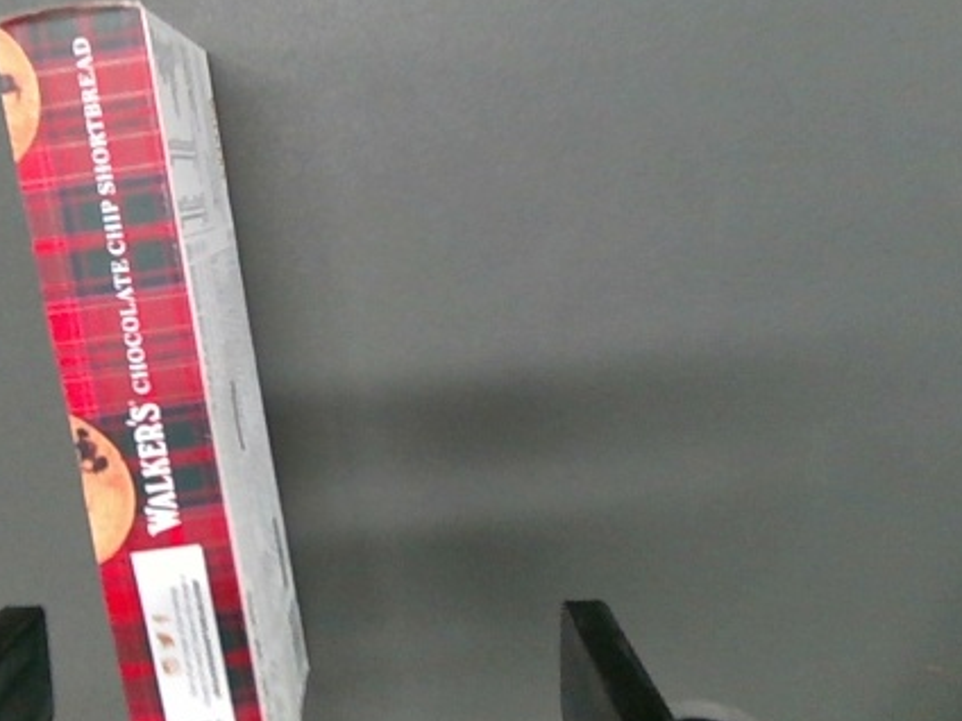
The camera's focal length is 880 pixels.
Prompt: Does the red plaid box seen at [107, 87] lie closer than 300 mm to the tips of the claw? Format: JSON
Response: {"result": true}

